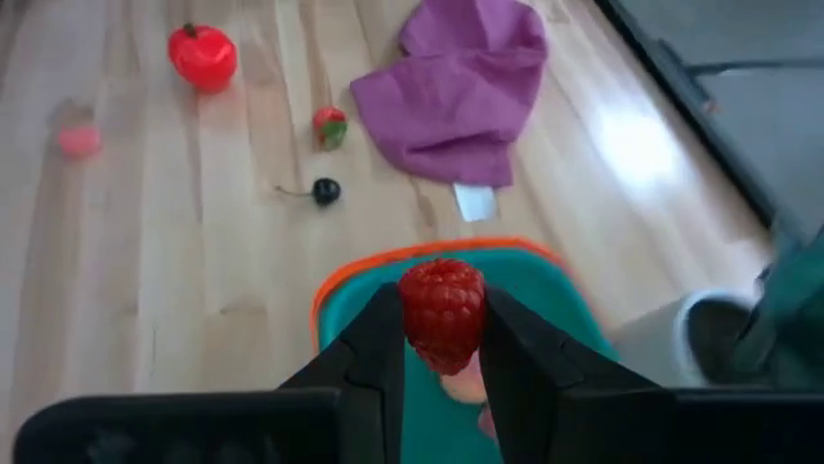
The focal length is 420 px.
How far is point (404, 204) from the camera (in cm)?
38.7
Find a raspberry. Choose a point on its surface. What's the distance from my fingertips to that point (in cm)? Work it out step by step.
Where the fingertips would meet: pixel (450, 301), depth: about 10.9 cm
Raspberry: pixel (443, 311), depth: about 9.4 cm
Ahead = object depth - fingertip depth = 9.4 - 10.9 = -1.5 cm
Right of the fingertips: about -0.3 cm
Down from the fingertips: about 0.0 cm
Total distance = sqrt(ahead^2 + right^2 + down^2) = sqrt((-1.5)^2 + (-0.3)^2 + 0.0^2) = 1.5 cm
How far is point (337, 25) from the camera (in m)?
0.499
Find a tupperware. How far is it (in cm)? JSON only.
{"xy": [354, 290], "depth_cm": 24.8}
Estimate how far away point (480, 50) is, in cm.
45.7
